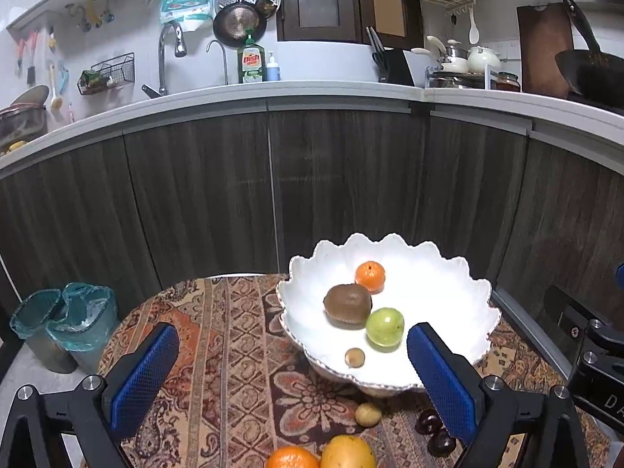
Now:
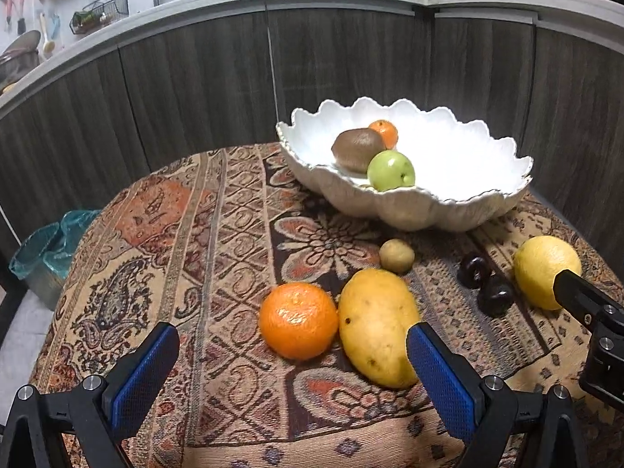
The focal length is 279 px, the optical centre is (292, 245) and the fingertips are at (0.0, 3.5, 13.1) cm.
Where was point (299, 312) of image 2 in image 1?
out of view
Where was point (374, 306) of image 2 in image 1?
out of view
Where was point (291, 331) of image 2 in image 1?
out of view
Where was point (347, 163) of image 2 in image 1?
[337, 317]
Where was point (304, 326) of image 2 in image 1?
out of view
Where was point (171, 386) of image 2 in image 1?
out of view
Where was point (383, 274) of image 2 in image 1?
[352, 442]
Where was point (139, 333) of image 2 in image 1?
[175, 466]
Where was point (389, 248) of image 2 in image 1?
[362, 413]
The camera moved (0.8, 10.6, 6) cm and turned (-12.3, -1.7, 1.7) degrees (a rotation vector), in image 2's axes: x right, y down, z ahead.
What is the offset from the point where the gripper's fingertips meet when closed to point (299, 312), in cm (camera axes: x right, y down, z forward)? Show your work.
Same point in image 1: out of view, so can't triangulate
Depth ≈ 14.5 cm
Right of the camera = (x − centre x) × depth / focal length = (299 − 292) × 14.5 / 279 = 0.4 cm
Down from the camera = (y − centre y) × depth / focal length = (312 − 245) × 14.5 / 279 = 3.5 cm
Offset = (right, down, depth) − fingertips = (0.4, 3.5, 14.5) − (0.0, 3.5, 13.1) = (0.4, 0.0, 1.4) cm
If I closed now, would that point be between the fingertips? maybe
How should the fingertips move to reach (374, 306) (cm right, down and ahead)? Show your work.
Same point in image 1: out of view, so can't triangulate
Depth ≈ 14.4 cm
Right of the camera ≈ 4.4 cm
Down from the camera ≈ 3.3 cm
Offset = (right, down, depth) − fingertips = (4.4, 3.3, 14.4) − (0.0, 3.5, 13.1) = (4.4, -0.2, 1.3) cm
If I closed now, would that point be between the fingertips? maybe
